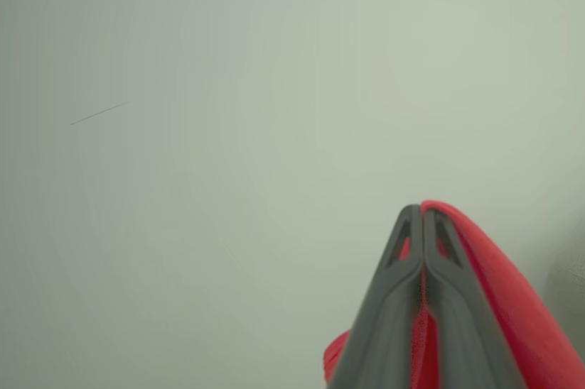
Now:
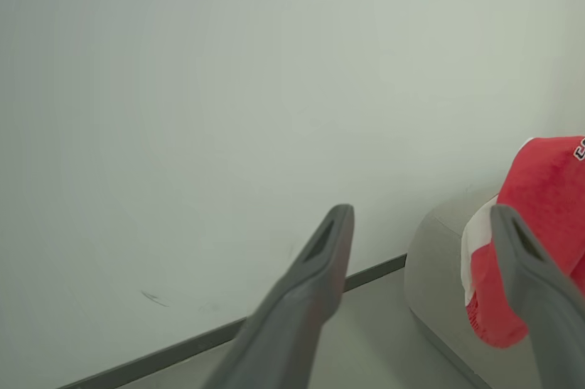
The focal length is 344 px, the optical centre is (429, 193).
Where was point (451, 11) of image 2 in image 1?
[513, 72]
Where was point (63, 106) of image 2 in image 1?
[249, 256]
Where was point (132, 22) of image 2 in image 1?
[281, 180]
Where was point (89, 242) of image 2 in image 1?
[283, 356]
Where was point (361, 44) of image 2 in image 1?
[446, 131]
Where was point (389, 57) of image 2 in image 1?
[472, 132]
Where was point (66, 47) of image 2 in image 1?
[243, 213]
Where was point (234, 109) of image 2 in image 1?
[363, 220]
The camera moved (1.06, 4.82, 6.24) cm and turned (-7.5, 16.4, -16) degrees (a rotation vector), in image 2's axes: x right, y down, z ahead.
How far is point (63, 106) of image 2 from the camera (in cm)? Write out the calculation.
Same point in image 1: (249, 256)
Lens distortion: too large to triangulate
Depth ≈ 47.1 cm
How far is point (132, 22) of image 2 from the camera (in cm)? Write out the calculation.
Same point in image 1: (281, 180)
Lens distortion: too large to triangulate
Depth ≈ 48.8 cm
